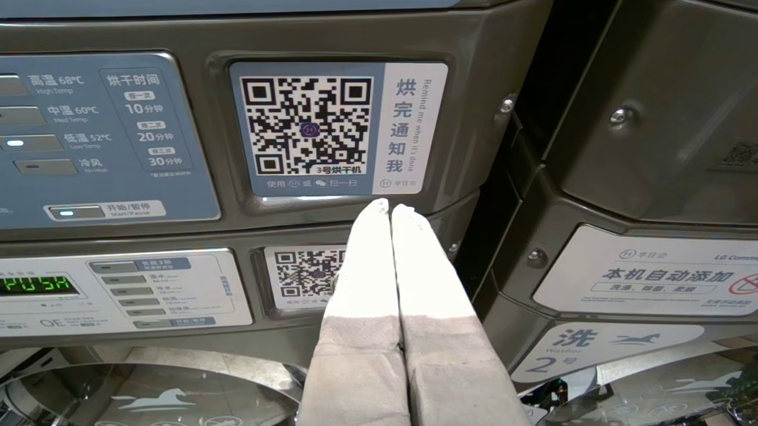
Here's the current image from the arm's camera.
Tell me how wide the QR label at 305,112 is. Measure in centimetres.
Answer: approx. 6.5 cm
Estimate the distance between the camera and the QR label at 305,112. Measure in centimetres.
Answer: approx. 22.5 cm
